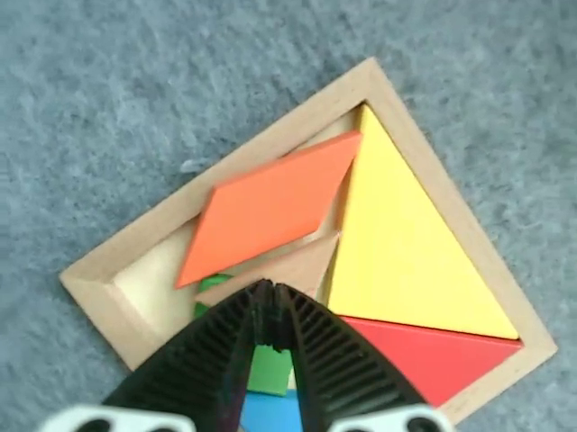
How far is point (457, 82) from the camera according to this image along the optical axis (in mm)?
138

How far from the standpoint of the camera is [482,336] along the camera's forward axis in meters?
0.14

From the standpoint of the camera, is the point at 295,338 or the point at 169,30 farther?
the point at 169,30

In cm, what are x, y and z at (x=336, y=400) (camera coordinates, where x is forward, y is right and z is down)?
(7.9, 0.7, 3.6)

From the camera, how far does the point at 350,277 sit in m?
0.13

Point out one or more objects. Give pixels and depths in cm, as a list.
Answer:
- tray (441,193): 13.3 cm

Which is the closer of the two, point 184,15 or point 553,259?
point 184,15

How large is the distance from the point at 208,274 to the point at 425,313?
0.07 meters

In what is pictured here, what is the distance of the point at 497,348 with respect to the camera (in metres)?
0.14

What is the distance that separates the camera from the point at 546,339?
145 mm

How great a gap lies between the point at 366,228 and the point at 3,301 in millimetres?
122

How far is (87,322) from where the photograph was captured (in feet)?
0.45

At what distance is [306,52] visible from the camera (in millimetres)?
132

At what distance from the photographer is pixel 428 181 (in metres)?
0.13

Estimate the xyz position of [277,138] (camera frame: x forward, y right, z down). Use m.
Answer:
(0.126, -0.007, -0.024)

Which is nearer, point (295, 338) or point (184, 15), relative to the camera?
point (295, 338)

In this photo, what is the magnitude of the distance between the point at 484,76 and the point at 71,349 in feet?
0.55
